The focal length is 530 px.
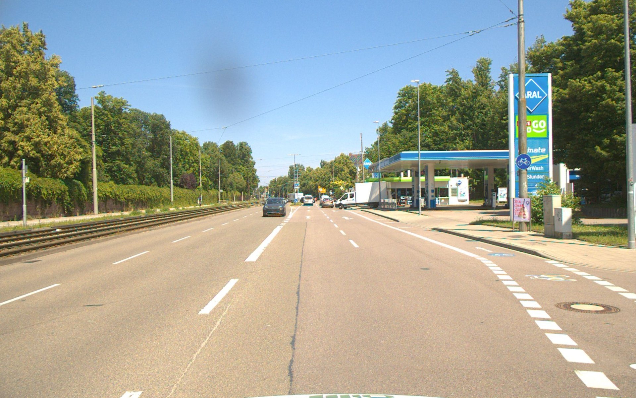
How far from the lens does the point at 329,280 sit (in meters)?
9.79

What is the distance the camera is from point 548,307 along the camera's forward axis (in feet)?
24.6

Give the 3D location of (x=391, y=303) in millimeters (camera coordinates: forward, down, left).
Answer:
(7703, 1477, -980)

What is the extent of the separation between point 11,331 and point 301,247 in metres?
10.6

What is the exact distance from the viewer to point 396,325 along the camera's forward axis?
642cm

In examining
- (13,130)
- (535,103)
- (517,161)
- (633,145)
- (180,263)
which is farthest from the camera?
(13,130)

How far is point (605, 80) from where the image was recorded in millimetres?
34704

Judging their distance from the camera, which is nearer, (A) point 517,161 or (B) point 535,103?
(A) point 517,161

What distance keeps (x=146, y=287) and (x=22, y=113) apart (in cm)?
4032

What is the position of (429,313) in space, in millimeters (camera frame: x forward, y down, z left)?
(6937, 1456, -1374)

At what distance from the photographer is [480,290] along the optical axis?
8.93m

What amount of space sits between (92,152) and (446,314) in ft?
193

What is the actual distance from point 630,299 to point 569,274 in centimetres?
284

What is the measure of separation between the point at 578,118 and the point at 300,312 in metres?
35.4

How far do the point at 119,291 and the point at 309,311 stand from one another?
3.71 m

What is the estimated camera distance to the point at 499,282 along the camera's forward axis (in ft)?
32.3

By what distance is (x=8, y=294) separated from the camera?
8794 millimetres

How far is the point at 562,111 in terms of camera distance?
121ft

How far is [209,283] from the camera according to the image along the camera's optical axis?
9483mm

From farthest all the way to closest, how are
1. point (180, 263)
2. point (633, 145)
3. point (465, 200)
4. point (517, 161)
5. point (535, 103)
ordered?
point (465, 200), point (535, 103), point (517, 161), point (633, 145), point (180, 263)

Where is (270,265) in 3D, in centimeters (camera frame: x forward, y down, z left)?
(1195, 148, 118)

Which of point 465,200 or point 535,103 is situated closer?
point 535,103

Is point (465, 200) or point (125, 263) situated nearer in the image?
point (125, 263)
